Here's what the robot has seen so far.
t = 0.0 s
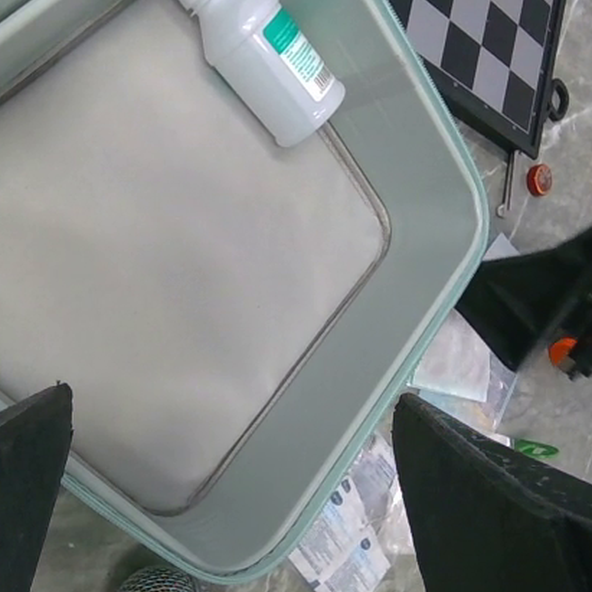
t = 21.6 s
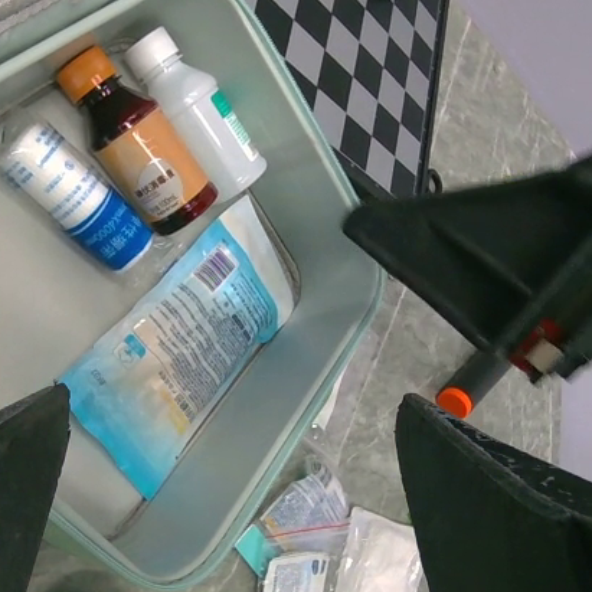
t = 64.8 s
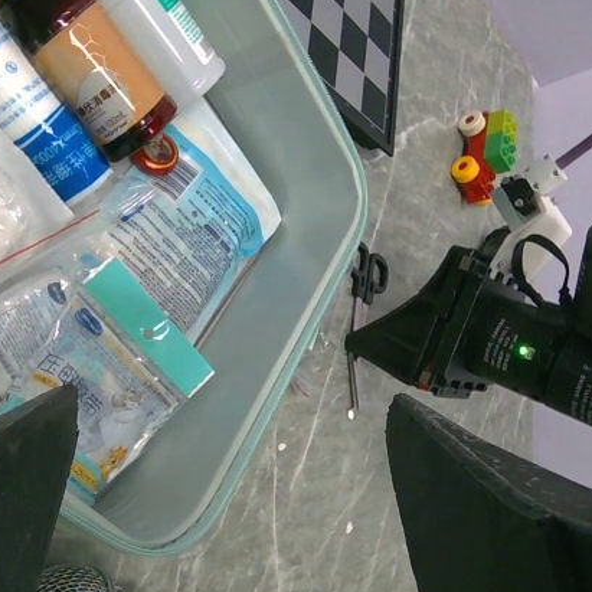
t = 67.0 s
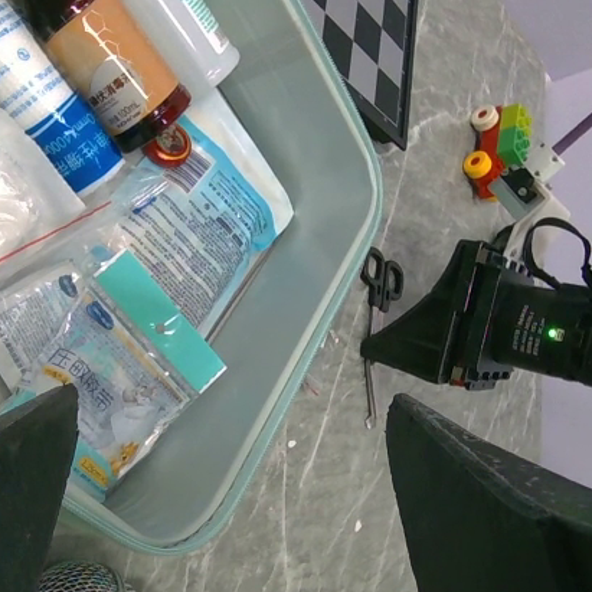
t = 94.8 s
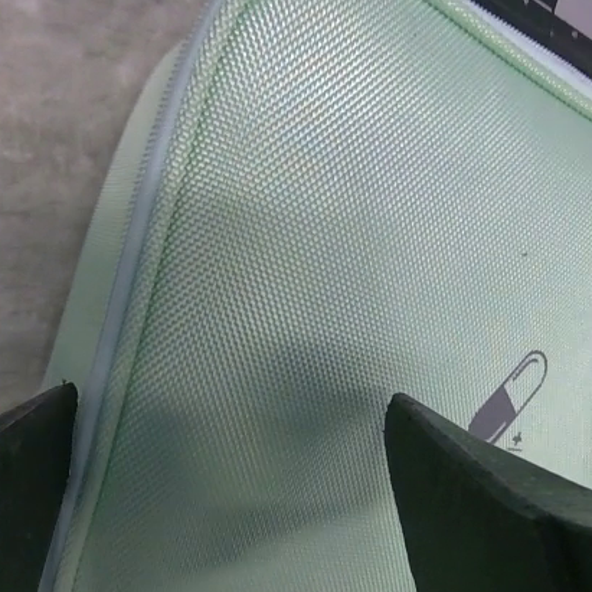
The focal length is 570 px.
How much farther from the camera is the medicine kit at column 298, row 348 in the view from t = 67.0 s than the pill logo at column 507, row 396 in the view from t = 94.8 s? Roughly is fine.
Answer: 9 cm
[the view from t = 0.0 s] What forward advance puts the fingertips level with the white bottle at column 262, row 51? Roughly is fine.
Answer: 20 cm
